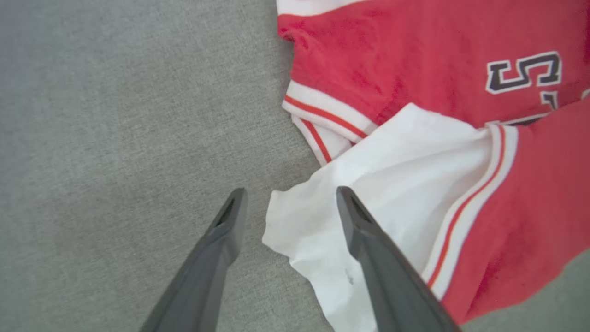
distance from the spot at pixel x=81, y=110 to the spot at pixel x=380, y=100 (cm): 19.8
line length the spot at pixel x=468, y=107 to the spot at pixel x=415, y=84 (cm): 3.9
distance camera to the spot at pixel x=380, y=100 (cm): 13.7
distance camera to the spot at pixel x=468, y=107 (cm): 14.3
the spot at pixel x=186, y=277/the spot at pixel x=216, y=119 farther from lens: spot at pixel x=216, y=119
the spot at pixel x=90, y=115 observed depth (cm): 14.7
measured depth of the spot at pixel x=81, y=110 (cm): 14.8
